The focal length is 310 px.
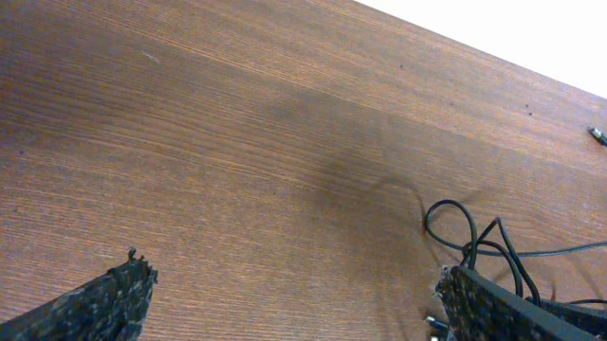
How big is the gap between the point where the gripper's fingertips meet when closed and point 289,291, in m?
0.161

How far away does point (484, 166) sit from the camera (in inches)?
13.91

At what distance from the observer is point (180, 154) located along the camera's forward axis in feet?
0.829

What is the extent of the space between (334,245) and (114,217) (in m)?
0.174

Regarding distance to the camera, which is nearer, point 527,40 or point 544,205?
point 544,205

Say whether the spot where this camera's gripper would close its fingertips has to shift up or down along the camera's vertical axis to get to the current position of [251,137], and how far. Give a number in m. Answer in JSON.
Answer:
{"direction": "up", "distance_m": 0.064}

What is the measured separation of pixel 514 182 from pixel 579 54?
0.720 ft

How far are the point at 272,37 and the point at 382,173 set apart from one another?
181 mm

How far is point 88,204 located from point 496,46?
0.501 meters

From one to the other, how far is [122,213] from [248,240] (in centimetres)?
9.5

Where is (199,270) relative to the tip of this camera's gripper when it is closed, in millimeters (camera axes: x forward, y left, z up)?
(134, 77, -41)

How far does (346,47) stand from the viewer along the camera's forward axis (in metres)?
0.348

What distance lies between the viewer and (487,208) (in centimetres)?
33.4

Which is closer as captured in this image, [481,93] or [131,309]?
[131,309]

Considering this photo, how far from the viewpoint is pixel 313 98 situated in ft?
1.021

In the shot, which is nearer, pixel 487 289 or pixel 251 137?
pixel 487 289

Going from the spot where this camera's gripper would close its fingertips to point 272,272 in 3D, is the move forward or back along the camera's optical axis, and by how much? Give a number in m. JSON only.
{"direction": "forward", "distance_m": 0.150}

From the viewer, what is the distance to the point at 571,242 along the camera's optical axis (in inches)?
14.03

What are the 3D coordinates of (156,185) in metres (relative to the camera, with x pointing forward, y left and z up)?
(0.240, 0.115, -0.011)

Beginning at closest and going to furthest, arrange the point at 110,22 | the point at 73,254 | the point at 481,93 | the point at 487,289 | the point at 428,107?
the point at 487,289 → the point at 73,254 → the point at 110,22 → the point at 428,107 → the point at 481,93

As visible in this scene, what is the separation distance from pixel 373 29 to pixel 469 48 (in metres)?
0.150

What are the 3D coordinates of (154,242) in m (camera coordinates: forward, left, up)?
(0.226, 0.111, -0.052)

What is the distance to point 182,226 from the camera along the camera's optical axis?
0.773 ft

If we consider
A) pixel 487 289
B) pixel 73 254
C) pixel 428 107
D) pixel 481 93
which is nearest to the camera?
pixel 487 289

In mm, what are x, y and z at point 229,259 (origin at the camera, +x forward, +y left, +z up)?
(238, 58, -68)

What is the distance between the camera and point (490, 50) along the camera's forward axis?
1.392ft

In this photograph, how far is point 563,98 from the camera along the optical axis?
446mm
